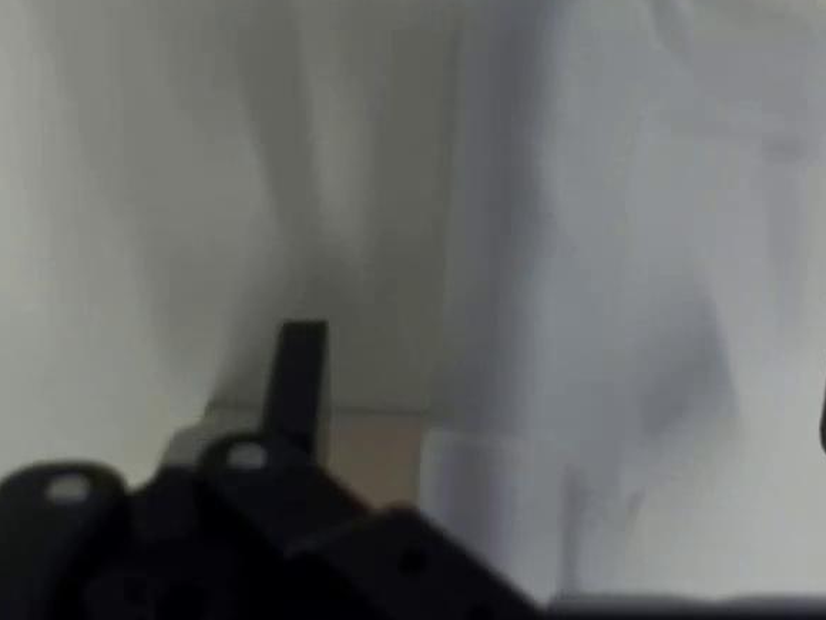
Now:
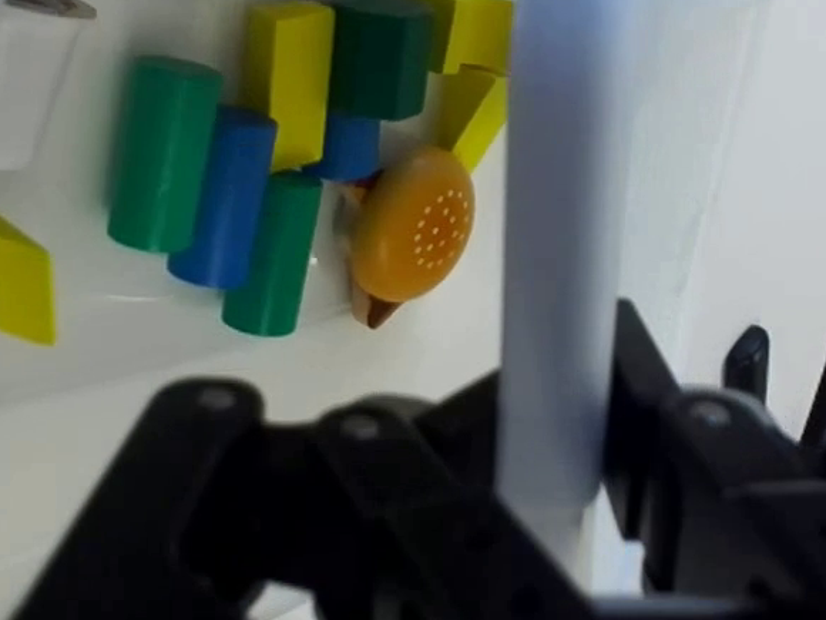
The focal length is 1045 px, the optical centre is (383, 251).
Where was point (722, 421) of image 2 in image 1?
on the gripper
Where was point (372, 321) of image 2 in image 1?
out of view
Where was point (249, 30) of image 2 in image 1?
out of view
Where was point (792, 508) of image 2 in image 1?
on the gripper
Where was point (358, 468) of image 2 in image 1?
on the gripper
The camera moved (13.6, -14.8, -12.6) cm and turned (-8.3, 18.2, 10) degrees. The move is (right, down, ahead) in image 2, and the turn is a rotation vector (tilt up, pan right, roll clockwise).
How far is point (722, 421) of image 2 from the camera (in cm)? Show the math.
In image 1: it moves with the camera, so can't triangulate
Estimated depth ~ 12.5 cm
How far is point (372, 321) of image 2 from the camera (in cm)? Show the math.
In image 1: out of view, so can't triangulate
Estimated depth ~ 49.5 cm
